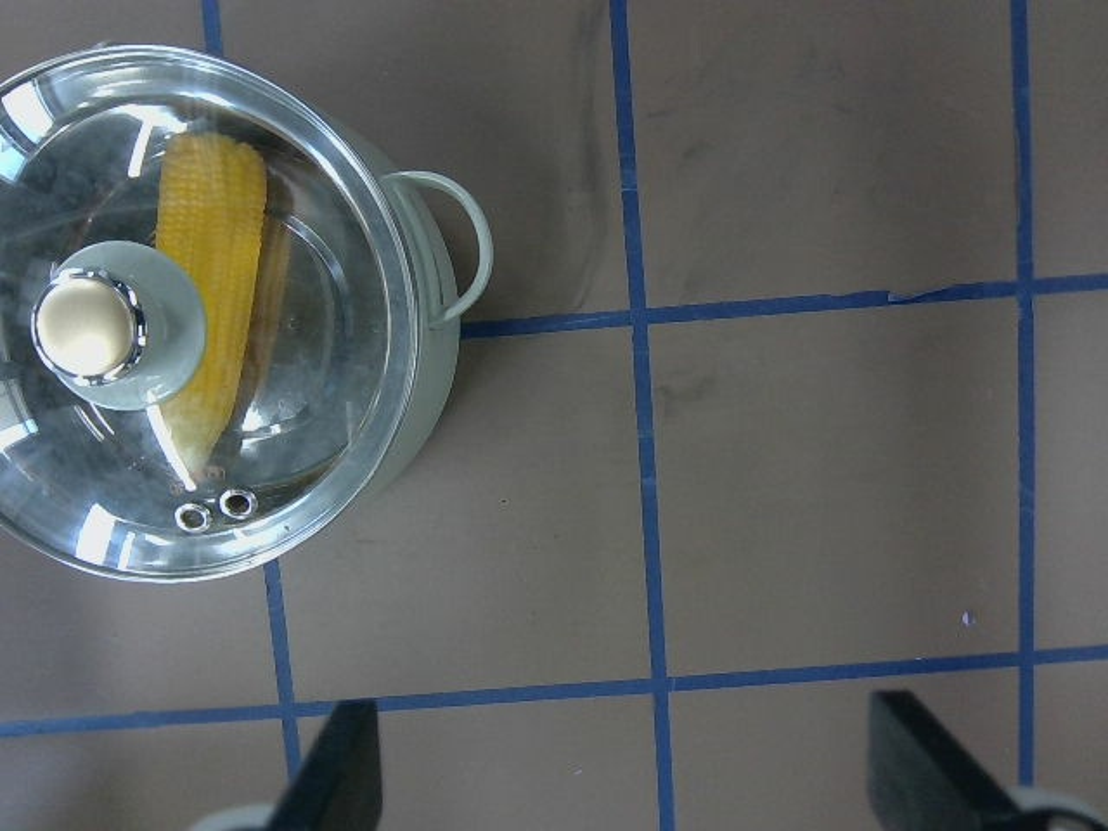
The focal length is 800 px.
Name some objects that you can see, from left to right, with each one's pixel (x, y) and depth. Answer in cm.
1. glass pot lid: [103, 189], 39.9 cm
2. yellow corn cob: [212, 201], 39.6 cm

